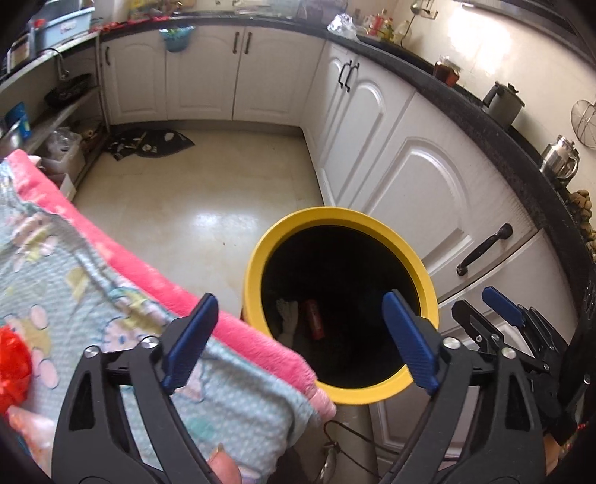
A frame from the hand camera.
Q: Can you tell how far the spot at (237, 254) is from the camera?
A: 82.9 centimetres
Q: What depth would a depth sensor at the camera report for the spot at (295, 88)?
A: 107.3 centimetres
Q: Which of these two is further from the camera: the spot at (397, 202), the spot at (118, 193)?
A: the spot at (118, 193)
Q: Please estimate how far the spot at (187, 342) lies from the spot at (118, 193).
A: 112.9 centimetres
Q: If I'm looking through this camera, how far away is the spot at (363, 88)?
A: 60.6 centimetres
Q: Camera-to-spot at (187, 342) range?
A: 7.6 centimetres
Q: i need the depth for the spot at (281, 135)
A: 133.5 centimetres
